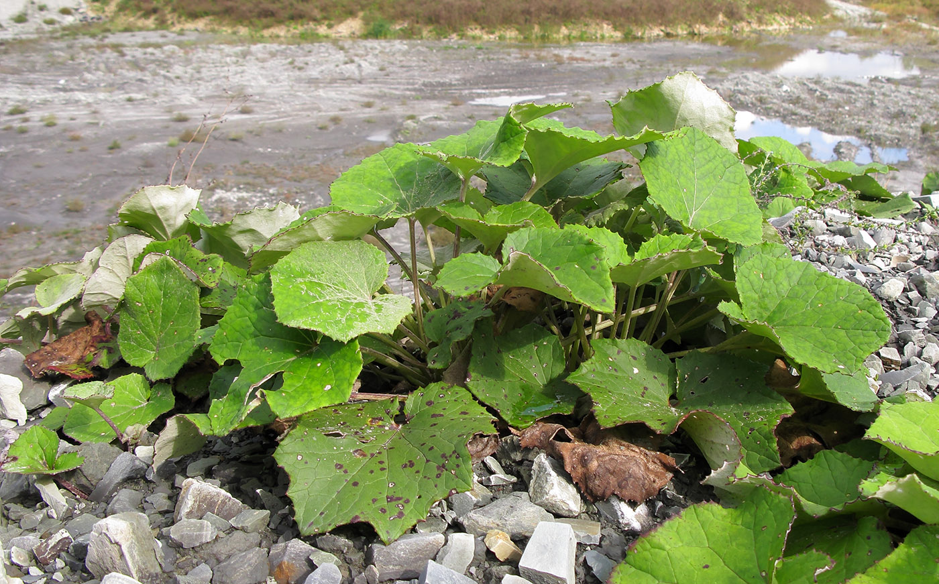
### How much is the distance from the large green leaf near (381, 460) to the brown withered leaf near (603, 463)? (Unit: centimeters) Reply in plain English.
Somewhere around 18.8 centimeters.

### Give an estimate of the distance between the leaf stem near (415, 278) and the white rock fragment near (554, 488). (Unit: centimeters) Reply in plain English.
Straight line: 25.8 centimeters.

### What's the range from the camera to the white rock fragment near (554, 488)? (Unit: centimeters) Reply in plain English.
Around 66.0 centimeters.

### Estimate the distance between the camera and the brown withered leaf near (603, 463). (Unit: centimeters) Reply in plain English.
Close to 66.8 centimeters.

### Determine the distance from the surface at (889, 359) to the surface at (542, 348). (Unit: centimeters) Reply in plain English.
Estimated: 37.5 centimeters.

### Is the distance from the camera to the large green leaf near (381, 460) greater than the distance to the leaf stem near (415, 278)? Write 1 for yes and 0 for no.
0

### Next, the distance between the surface at (481, 343) and the surface at (166, 282). (Unit: centimeters) Reply in plain English.
34.2 centimeters or so.

